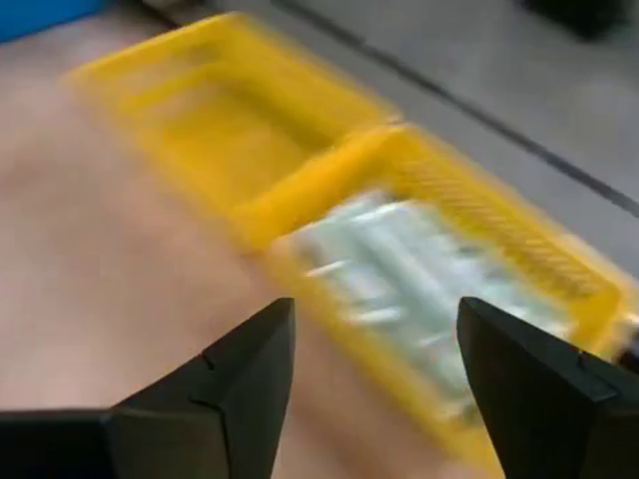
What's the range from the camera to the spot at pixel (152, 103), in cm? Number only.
29.5
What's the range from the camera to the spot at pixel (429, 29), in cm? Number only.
168.3
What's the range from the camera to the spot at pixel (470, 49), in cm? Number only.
161.7
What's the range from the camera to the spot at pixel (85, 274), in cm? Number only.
24.1
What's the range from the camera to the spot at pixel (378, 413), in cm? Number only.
20.4
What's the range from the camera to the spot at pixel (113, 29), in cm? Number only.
38.2
